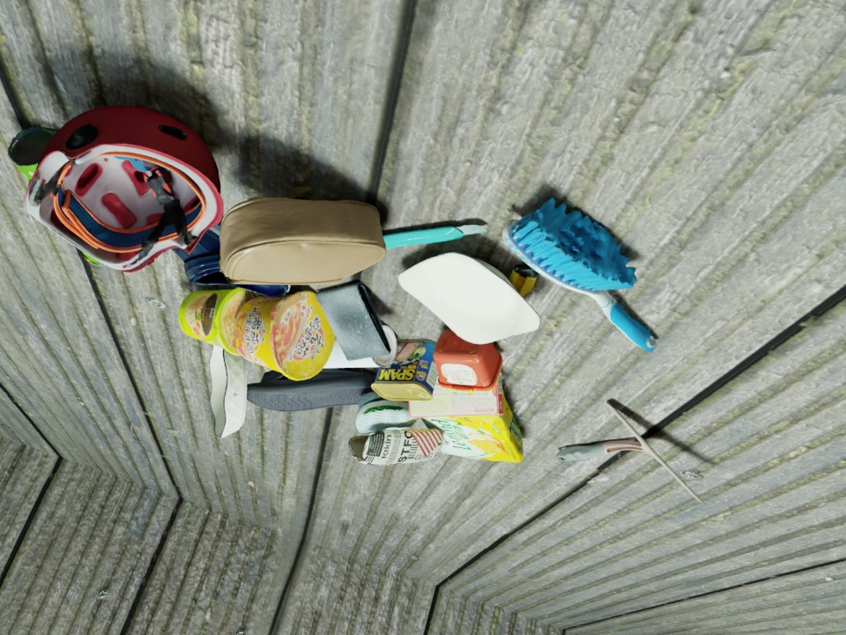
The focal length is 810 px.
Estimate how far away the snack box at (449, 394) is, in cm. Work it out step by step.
Endpoints: (408, 402), (501, 395)
True span ≈ 15.1 cm
Span in the image = √((501 − 408)² + (402 − 395)²) = 93 px
Depth = focal length × true span ÷ span in the image = 810 × 15.1 ÷ 93 = 131.5 cm
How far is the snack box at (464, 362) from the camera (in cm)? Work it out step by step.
Endpoints: (433, 358), (501, 358)
True span ≈ 10.2 cm
Span in the image = 501 − 433 = 68 px
Depth = focal length × true span ÷ span in the image = 810 × 10.2 ÷ 68 = 121.5 cm
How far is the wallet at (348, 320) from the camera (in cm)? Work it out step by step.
Endpoints: (339, 285), (369, 357)
True span ≈ 11.9 cm
Span in the image = √((369 − 339)² + (357 − 285)²) = 78 px
Depth = focal length × true span ÷ span in the image = 810 × 11.9 ÷ 78 = 123.6 cm
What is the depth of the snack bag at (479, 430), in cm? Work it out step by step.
Endpoints: (423, 417), (516, 417)
True span ≈ 16.3 cm
Span in the image = 516 − 423 = 93 px
Depth = focal length × true span ÷ span in the image = 810 × 16.3 ÷ 93 = 142.0 cm
